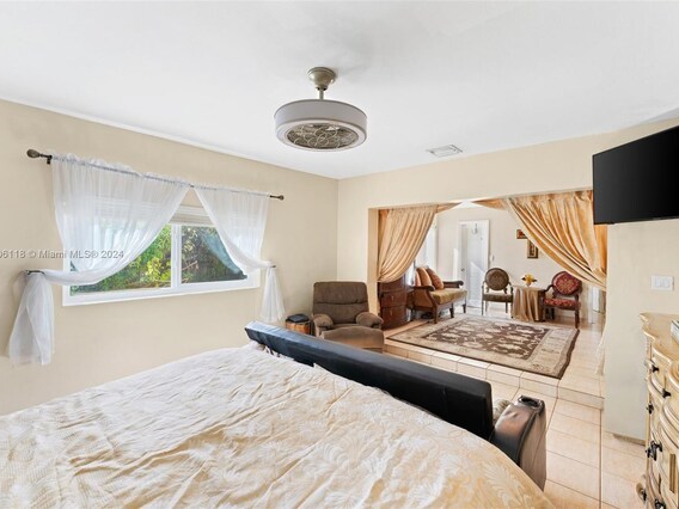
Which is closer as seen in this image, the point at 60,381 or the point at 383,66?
the point at 383,66

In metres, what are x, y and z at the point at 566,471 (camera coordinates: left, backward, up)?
(-1.50, -1.97, -1.44)

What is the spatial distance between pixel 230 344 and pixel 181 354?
506mm

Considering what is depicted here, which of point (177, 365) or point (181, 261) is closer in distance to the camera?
point (177, 365)

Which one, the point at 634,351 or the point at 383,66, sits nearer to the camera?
the point at 383,66

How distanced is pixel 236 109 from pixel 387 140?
1.36 meters

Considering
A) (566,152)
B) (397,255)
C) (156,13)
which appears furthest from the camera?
(397,255)

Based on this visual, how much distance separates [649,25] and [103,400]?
3018mm

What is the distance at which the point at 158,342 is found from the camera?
115 inches

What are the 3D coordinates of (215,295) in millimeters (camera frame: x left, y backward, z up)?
(1313, -3369, -441)

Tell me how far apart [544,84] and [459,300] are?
15.0 feet

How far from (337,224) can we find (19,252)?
328 cm

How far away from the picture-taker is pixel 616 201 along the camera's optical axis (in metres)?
1.97

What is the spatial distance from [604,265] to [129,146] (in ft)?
14.7

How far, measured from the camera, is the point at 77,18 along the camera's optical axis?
1446 millimetres

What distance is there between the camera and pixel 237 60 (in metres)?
1.71

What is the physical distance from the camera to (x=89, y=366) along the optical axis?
8.42ft

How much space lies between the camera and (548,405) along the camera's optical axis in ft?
9.19

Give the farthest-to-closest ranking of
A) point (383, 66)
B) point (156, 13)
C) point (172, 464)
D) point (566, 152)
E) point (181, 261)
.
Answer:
point (181, 261) > point (566, 152) > point (383, 66) > point (156, 13) > point (172, 464)

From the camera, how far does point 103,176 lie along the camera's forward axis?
2.59 m

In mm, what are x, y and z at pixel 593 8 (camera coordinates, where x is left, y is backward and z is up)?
(-1069, -1246, 1031)

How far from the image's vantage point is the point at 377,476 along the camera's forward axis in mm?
962

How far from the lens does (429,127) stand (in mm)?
2561
